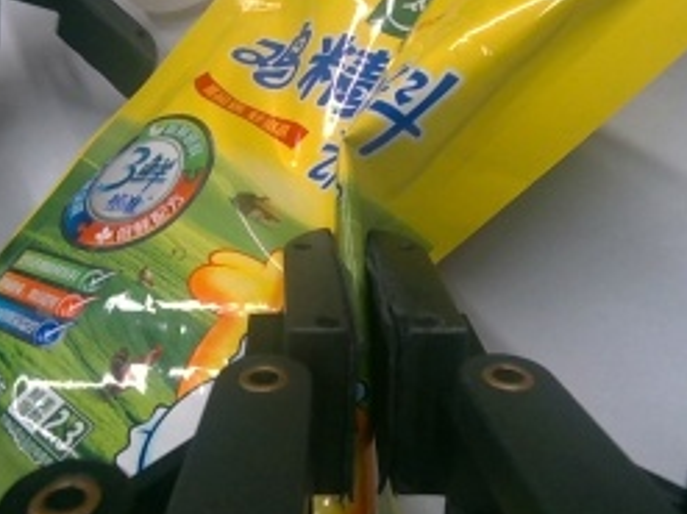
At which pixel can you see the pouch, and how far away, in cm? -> (x=129, y=251), 11.1 cm
